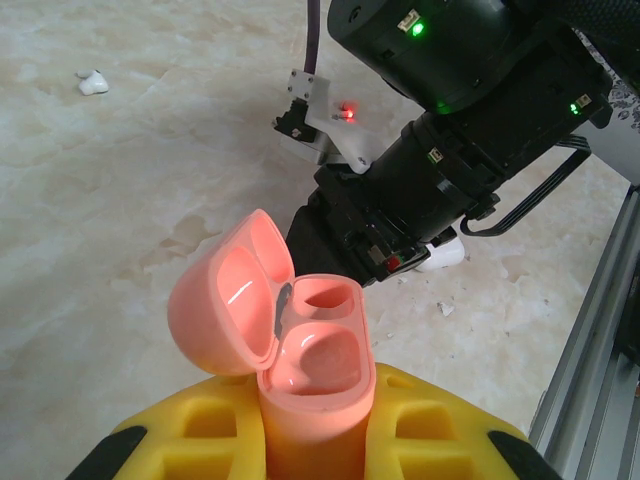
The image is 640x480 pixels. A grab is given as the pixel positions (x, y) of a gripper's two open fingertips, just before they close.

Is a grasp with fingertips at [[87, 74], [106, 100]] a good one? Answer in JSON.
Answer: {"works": true}

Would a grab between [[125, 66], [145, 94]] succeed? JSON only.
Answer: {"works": false, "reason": "misses"}

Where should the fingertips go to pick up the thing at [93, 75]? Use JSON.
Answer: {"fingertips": [[84, 72], [104, 102]]}

